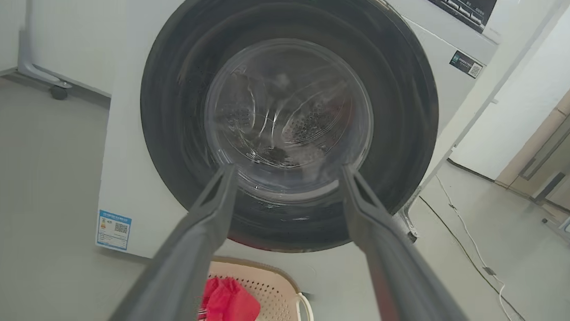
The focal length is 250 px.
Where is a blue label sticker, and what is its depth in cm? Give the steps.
Location: (114, 224)
Edge pixels: (98, 227), (129, 233)
Size in pixels = sqrt((129 - 98)**2 + (233 - 227)**2) = 32 px
True size ~ 6.7 cm
Depth = focal length * true size / size in pixels = 250 * 6.7 / 32 = 52.3 cm
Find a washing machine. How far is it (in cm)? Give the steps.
Location: (305, 53)
Edge pixels: (117, 43), (433, 148)
Size in pixels = sqrt((433 - 117)**2 + (148 - 43)**2) = 333 px
True size ~ 51.1 cm
Depth = focal length * true size / size in pixels = 250 * 51.1 / 333 = 38.4 cm
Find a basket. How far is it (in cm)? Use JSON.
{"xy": [266, 282], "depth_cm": 55.7}
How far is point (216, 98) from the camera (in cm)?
44.1
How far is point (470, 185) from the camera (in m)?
2.683
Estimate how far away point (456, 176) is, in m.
2.791
